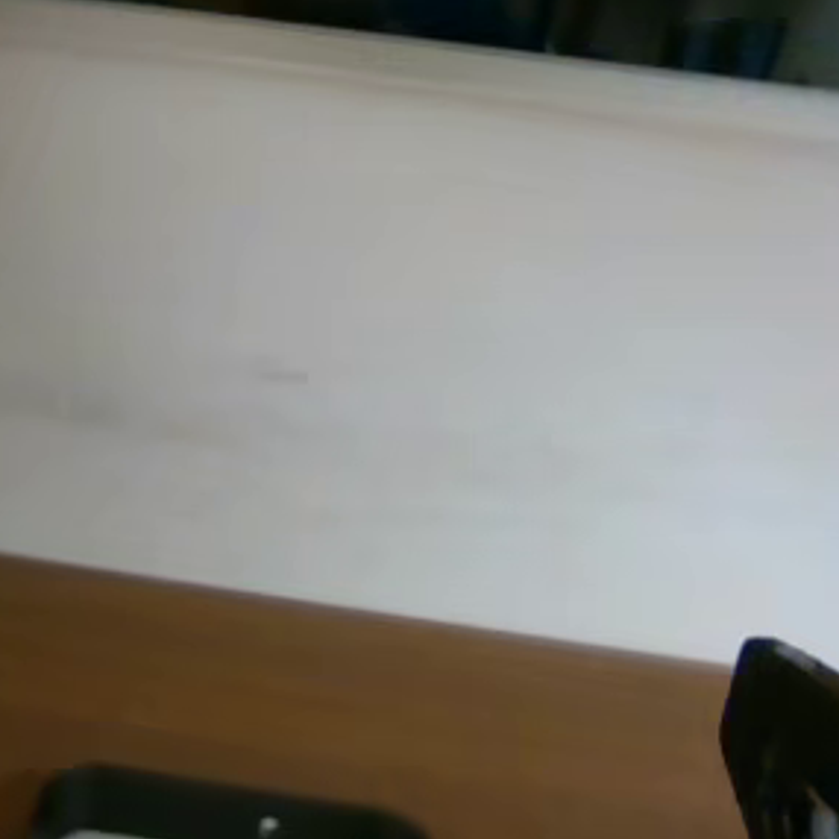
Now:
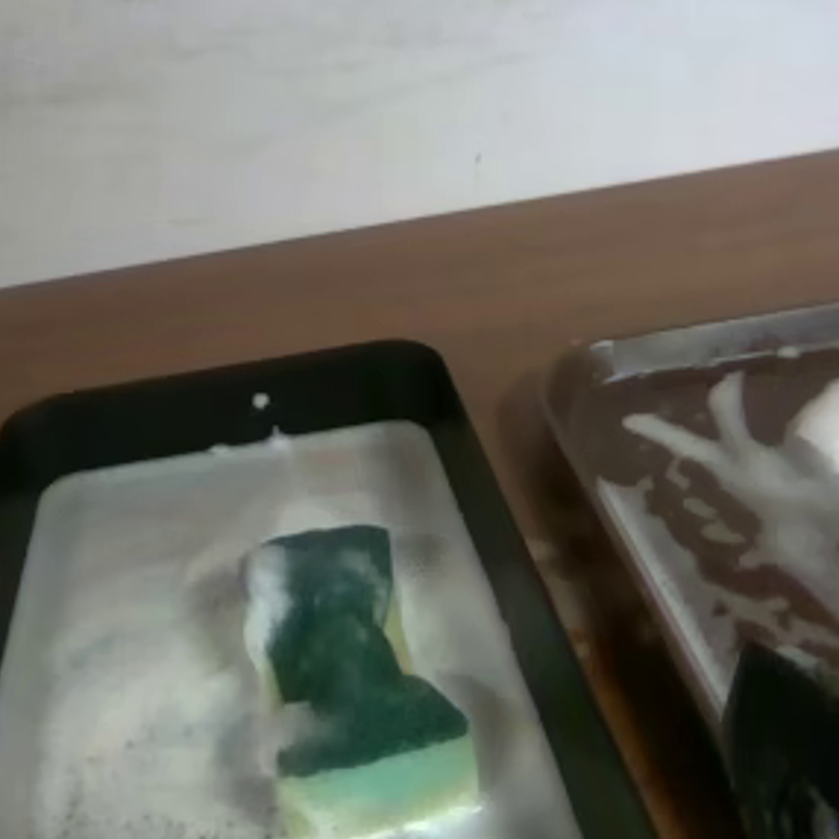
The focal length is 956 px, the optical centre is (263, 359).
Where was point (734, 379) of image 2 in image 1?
out of view
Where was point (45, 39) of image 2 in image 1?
[175, 384]
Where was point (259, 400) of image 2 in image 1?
[268, 823]
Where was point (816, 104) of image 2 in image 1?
[826, 637]
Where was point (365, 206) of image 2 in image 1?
[402, 597]
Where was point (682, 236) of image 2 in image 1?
[675, 737]
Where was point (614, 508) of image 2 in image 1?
out of view
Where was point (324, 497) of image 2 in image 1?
out of view
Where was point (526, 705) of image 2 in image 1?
out of view
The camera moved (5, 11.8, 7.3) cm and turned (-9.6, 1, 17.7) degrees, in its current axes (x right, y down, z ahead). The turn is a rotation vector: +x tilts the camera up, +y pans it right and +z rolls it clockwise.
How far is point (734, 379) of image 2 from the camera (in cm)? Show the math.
In image 1: out of view, so can't triangulate
Depth by eye ≈ 41.2 cm
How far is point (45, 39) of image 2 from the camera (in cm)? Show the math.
In image 1: (175, 384)
Lens distortion: small
Corrected for the turn = (175, 384) rotated by (9.6, -1, -17.7) degrees = (145, 254)
Disparity in y = 254 - 39 = 215 px
Pixels from centre = 254 - 359 = -105 px
Depth = (focal length · move down - pixels from centre · move ahead) / disparity = (956 · 11.8 - (-105) · 7.3) / 215 = (11280.8 - (-766.5)) / 215 = 12047.3 / 215 = 56.0 cm
